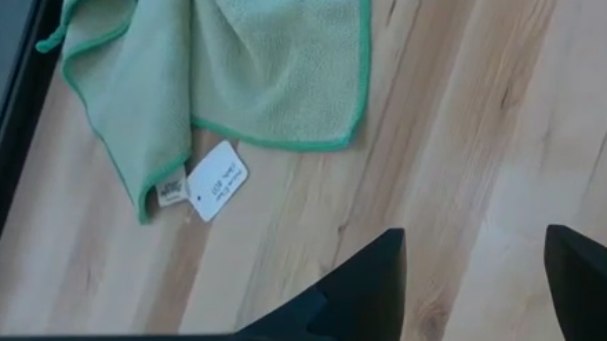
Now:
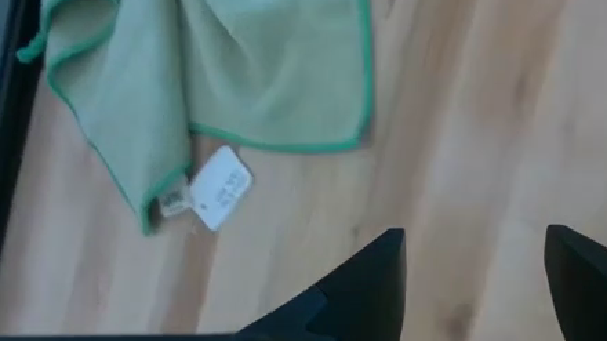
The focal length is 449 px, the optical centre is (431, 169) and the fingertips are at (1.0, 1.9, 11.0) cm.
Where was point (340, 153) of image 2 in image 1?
[332, 152]
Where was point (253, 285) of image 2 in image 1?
[239, 277]
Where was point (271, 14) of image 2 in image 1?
[277, 18]
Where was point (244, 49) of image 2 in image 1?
[250, 50]
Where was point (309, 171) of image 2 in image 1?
[301, 169]
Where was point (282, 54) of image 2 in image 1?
[285, 56]
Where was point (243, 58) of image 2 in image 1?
[248, 59]
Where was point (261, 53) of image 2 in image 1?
[265, 54]
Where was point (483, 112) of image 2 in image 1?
[469, 120]
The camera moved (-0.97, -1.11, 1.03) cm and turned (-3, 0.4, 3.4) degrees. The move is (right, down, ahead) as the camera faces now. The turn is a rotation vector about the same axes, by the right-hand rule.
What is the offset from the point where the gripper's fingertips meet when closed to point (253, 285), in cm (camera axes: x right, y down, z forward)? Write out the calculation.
Same point in image 1: (239, 277)
Lens distortion: small
With the camera's turn undone = (239, 277) rotated by (3, -0.4, -3.4) degrees = (244, 264)
Disparity in y = 264 − 285 = -21 px
Pixels from centre = 264 − 169 = 95 px
Depth = (focal length × move down − pixels from centre × move ahead) ÷ disparity = (449 × (-1.11) − 95 × 1.03) ÷ (-21) = (-498.39 − 97.85) ÷ (-21) = -596.24 ÷ (-21) = 28.4 cm
Right of the camera ≈ -11.4 cm
Down from the camera ≈ 7.4 cm
Offset = (right, down, depth) − fingertips = (-11.4, 7.4, 28.4) − (1.0, 1.9, 11.0) = (-12.4, 5.5, 17.4) cm
If I closed now, would that point be between the fingertips? no
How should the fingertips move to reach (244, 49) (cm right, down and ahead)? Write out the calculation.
Same point in image 1: (250, 50)
Lens distortion: small, but there's too little parallax to triangulate reliably
Depth ≈ 27.1 cm
Right of the camera = (x − centre x) × depth ÷ focal length = (244 − 431) × 27.1 ÷ 449 = -11.3 cm
Down from the camera = (y − centre y) × depth ÷ focal length = (49 − 169) × 27.1 ÷ 449 = -7.2 cm
Offset = (right, down, depth) − fingertips = (-11.3, -7.2, 27.1) − (1.0, 1.9, 11.0) = (-12.3, -9.1, 16.1) cm
If I closed now, would that point be between the fingertips? no
